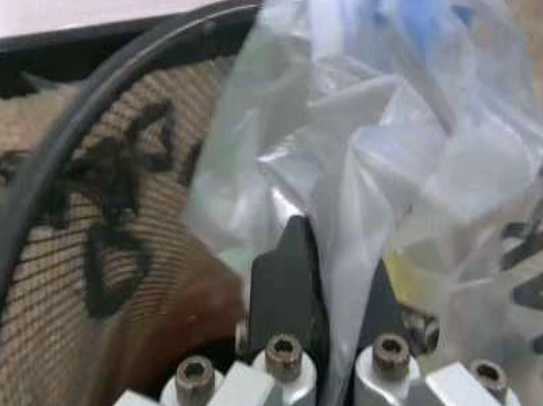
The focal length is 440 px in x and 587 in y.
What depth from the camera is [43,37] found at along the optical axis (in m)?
0.396

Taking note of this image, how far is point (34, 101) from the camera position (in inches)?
16.62

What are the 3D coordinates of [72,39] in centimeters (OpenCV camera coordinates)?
(-18.3, -11.2, 40.9)

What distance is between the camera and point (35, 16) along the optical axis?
381 millimetres

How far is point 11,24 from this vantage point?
0.376 m

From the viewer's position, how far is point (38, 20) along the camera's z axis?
0.384 m

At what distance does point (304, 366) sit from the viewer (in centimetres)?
8.8

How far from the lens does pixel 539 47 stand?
0.689 m

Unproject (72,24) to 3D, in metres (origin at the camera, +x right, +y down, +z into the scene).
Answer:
(-0.179, -0.120, 0.400)

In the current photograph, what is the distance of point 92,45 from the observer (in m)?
0.422

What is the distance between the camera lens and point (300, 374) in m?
0.087
